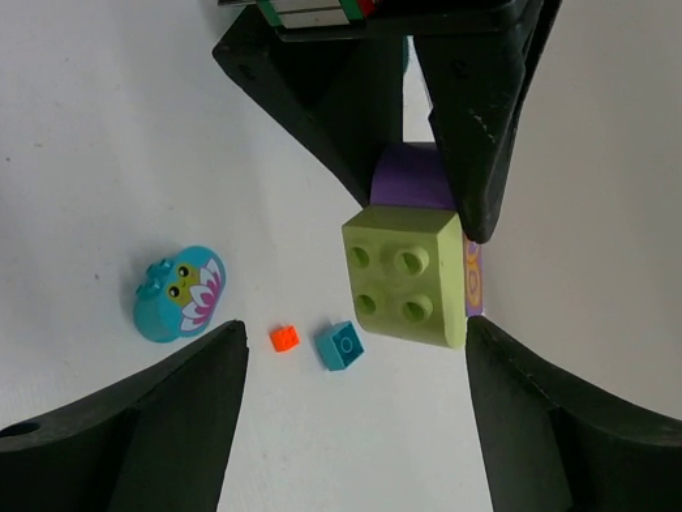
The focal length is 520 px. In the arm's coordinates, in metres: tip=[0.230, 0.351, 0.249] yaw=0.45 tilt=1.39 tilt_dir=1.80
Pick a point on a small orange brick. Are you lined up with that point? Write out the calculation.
Small orange brick: at (286, 340)
Going straight down, the gripper lands at: (50, 404)
Gap right in the picture ≈ 0.153 m
Gap up in the picture ≈ 0.065 m
Picture right, in the arm's axes = (cos(yaw), sin(yaw)) = (cos(0.45), sin(0.45)) = (0.900, 0.435)
Picture up, in the arm's axes = (-sin(yaw), cos(yaw)) = (-0.435, 0.900)
Move = gap right · picture right + gap up · picture up = 0.153 · (0.900, 0.435) + 0.065 · (-0.435, 0.900) = (0.109, 0.125) m
New position = tip + move = (0.230, 0.351) + (0.109, 0.125) = (0.339, 0.476) m
Length of the move = √(0.109² + 0.125²) = 0.166 m
Lined up (within 0.02 m)? 0.166 ≥ 0.02, so no
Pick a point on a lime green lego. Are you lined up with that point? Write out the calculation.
Lime green lego: at (404, 251)
Going straight down, the gripper lands at: (50, 404)
Gap right in the picture ≈ 0.002 m
Gap up in the picture ≈ 0.020 m
Picture right, in the arm's axes = (cos(yaw), sin(yaw)) = (cos(0.45), sin(0.45)) = (0.900, 0.435)
Picture up, in the arm's axes = (-sin(yaw), cos(yaw)) = (-0.435, 0.900)
Move = gap right · picture right + gap up · picture up = 0.002 · (0.900, 0.435) + 0.020 · (-0.435, 0.900) = (-0.007, 0.019) m
New position = tip + move = (0.230, 0.351) + (-0.007, 0.019) = (0.223, 0.370) m
Length of the move = √((-0.007)² + 0.019²) = 0.02025 m
Lined up (within 0.02 m)? 0.02025 ≥ 0.02, so no
